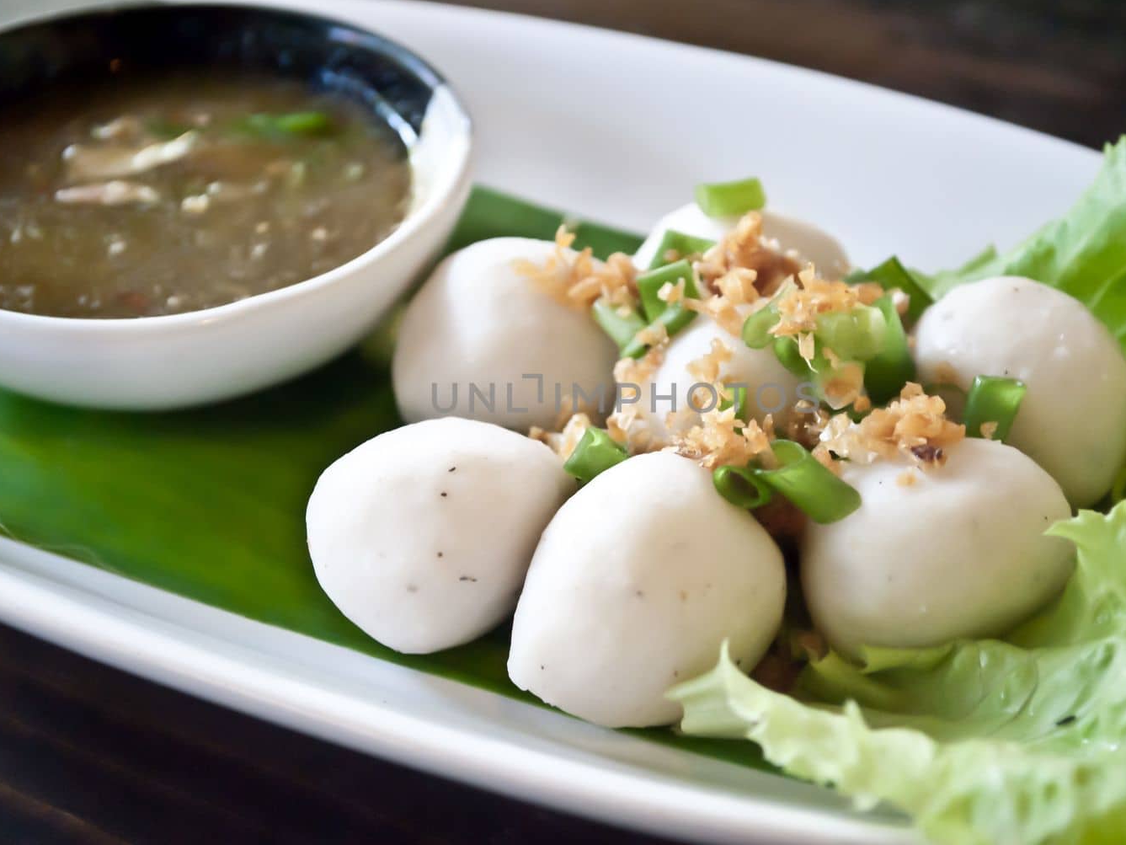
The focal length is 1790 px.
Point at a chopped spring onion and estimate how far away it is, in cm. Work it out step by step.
Location: (810, 484)
Edges: (772, 454), (851, 513)
Apparent size = √((851 - 772)² + (513 - 454)²) = 99 px
True size ≈ 1.0 cm
Distance from the camera = focal length · true size / apparent size = 1790 · 1.0 / 99 = 18.1 cm
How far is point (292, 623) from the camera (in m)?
0.196
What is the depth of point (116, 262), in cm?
22.1
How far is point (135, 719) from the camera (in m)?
0.187
